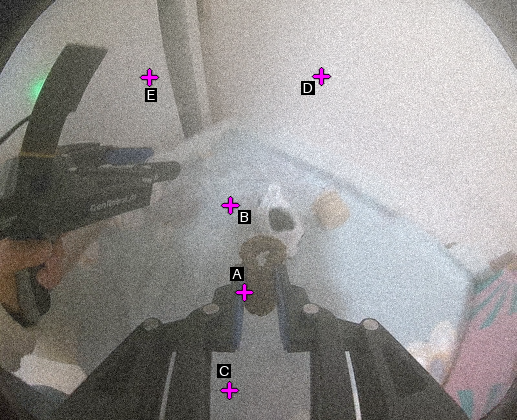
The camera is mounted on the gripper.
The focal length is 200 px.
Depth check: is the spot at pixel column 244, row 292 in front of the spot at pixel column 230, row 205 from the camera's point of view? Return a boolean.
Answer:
True
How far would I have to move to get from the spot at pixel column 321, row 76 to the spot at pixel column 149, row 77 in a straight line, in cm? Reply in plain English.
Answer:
18.8cm or so.
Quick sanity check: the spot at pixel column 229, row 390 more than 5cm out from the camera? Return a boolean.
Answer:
True
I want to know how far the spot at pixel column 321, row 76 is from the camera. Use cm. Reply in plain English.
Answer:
The depth is 14.5cm.
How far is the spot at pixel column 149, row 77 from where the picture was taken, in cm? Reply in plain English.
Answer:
Looks like 16.2cm.
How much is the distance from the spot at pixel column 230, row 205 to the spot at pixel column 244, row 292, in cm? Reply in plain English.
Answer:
Just about 11.7cm.
